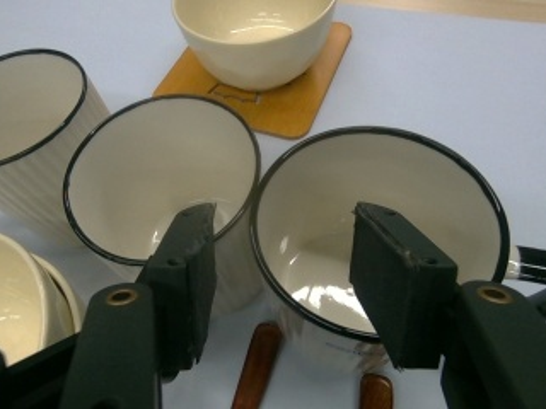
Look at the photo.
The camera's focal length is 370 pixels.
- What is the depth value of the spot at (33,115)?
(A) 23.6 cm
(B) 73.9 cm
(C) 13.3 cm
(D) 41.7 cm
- (A)
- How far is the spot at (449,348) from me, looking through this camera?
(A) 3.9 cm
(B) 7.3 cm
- (B)
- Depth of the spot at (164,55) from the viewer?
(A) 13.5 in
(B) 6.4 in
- (A)
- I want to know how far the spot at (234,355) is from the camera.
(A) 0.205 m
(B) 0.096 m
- (A)
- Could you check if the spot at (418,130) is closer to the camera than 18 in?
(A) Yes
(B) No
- (A)
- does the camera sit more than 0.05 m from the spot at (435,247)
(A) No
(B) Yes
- (B)
